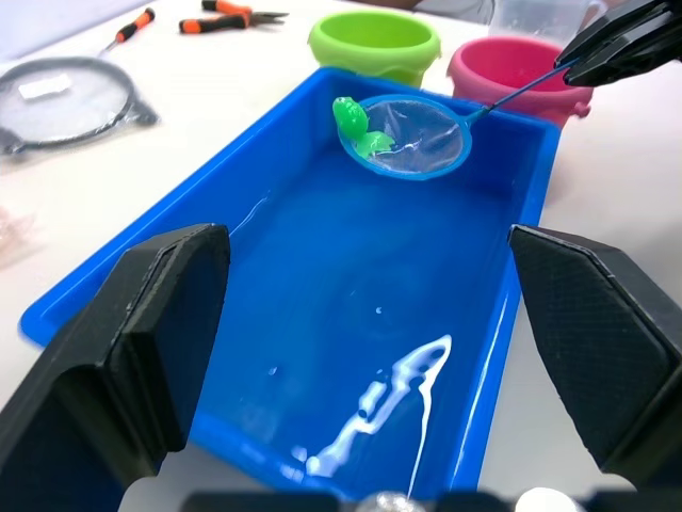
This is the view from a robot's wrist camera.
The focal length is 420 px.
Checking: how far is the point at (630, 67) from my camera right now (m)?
Somewhere near 0.211 meters.
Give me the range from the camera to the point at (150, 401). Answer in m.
Roughly 0.062 meters from the viewpoint.
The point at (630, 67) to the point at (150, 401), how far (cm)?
Straight line: 26.4 centimeters.
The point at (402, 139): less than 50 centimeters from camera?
yes
